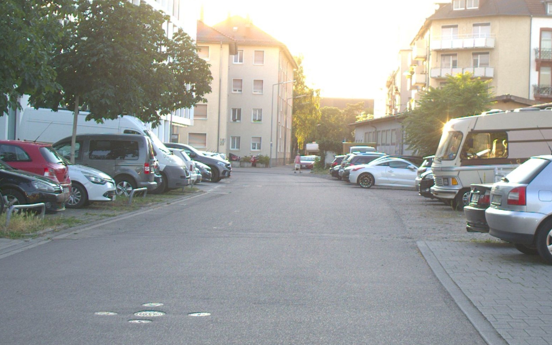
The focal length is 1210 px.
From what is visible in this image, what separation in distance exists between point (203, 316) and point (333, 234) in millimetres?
9806

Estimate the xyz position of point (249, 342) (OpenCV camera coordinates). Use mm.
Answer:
(-205, 1302, 9336)

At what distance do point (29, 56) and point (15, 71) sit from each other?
22.4 inches

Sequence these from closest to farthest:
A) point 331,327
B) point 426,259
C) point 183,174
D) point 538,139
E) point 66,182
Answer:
point 331,327
point 426,259
point 66,182
point 538,139
point 183,174

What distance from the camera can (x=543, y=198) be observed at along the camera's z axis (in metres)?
15.2

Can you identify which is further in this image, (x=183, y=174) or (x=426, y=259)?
(x=183, y=174)

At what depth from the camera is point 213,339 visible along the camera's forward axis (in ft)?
30.5

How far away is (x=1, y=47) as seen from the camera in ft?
64.3

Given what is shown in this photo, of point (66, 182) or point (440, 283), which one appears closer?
point (440, 283)

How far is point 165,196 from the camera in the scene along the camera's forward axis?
112ft

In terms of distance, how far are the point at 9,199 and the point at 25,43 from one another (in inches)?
162

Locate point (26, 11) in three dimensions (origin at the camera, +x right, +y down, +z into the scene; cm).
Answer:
(-409, -263, 1981)

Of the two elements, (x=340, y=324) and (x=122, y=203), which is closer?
(x=340, y=324)

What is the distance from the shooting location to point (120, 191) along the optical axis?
2843 centimetres

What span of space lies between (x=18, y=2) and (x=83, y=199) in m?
9.15

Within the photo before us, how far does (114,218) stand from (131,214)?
5.23 feet

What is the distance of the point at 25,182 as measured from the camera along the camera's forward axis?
22.7 meters

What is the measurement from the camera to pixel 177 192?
1434 inches

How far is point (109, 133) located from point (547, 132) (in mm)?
11744

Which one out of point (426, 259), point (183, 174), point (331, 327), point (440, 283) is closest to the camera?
point (331, 327)

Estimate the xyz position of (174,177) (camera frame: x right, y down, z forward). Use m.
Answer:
(-3.20, 0.18, 38.05)

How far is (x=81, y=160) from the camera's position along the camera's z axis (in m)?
28.9

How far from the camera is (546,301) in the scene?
1178 centimetres
